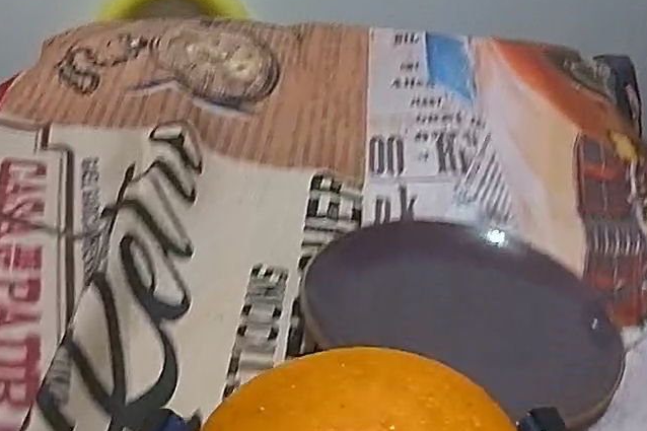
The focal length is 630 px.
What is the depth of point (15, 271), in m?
0.337
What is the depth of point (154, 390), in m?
0.303
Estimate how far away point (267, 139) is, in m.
0.518
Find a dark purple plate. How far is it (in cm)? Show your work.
Position in the image: (469, 298)
Endpoints: (319, 255), (623, 366)
Apparent size = √((623 − 319)² + (366 − 255)²) = 324 px
True size ≈ 19.5 cm
Depth = focal length × true size ÷ apparent size = 630 × 19.5 ÷ 324 = 37.9 cm
